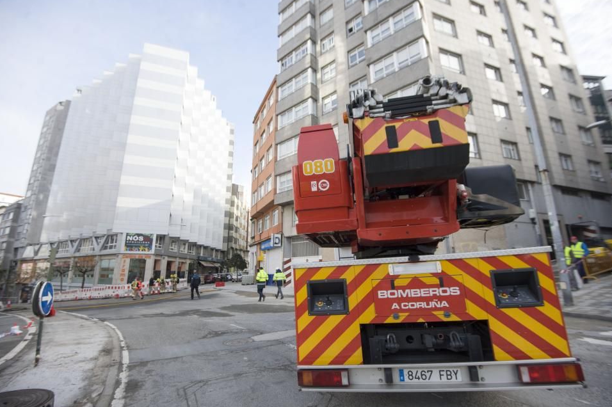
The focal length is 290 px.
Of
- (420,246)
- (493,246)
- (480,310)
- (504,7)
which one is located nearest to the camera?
(480,310)

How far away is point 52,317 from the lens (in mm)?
10797

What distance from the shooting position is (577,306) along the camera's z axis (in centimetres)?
844

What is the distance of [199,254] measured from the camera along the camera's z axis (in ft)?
161

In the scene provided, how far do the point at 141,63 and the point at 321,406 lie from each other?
1959 inches

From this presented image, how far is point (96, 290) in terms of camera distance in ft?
70.1

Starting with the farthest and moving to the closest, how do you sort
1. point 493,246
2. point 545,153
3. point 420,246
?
point 545,153
point 493,246
point 420,246

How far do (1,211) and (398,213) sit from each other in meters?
97.8

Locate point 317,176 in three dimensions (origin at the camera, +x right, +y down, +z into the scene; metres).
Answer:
(0.14, -0.31, 3.39)

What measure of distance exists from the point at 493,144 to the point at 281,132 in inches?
634

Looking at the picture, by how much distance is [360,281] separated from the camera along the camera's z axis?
280 centimetres

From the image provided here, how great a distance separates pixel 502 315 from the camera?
251 centimetres

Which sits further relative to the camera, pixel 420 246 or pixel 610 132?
pixel 610 132

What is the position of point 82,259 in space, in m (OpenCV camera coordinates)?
(-27.68, 6.93, 35.40)

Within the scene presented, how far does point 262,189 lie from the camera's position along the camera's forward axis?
1143 inches

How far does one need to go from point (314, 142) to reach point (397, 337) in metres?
2.31

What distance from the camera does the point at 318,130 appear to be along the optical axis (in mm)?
3573

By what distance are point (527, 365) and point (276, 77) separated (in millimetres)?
29312

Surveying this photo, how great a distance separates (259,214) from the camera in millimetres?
31041

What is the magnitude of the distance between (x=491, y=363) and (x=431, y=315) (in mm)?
555

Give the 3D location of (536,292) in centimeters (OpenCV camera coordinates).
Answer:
(202, 78, 251)

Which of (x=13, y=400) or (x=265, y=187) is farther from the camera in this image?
(x=265, y=187)

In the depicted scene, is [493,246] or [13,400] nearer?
[13,400]
